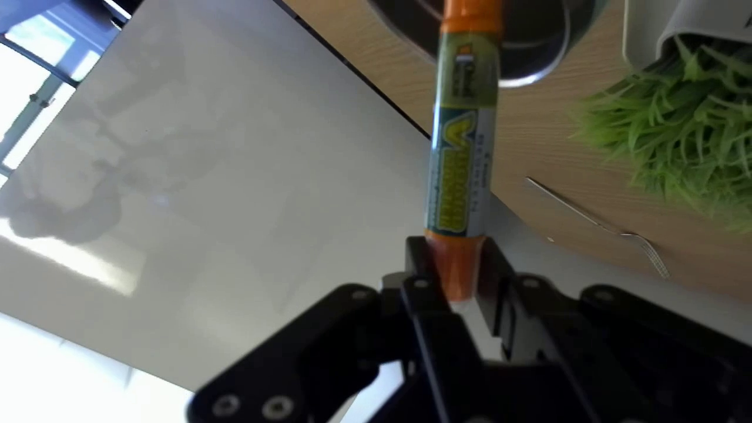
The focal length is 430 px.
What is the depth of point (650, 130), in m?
0.197
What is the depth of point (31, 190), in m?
0.662
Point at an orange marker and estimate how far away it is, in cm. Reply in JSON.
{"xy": [471, 25], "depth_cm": 13.2}
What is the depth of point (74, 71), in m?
2.885
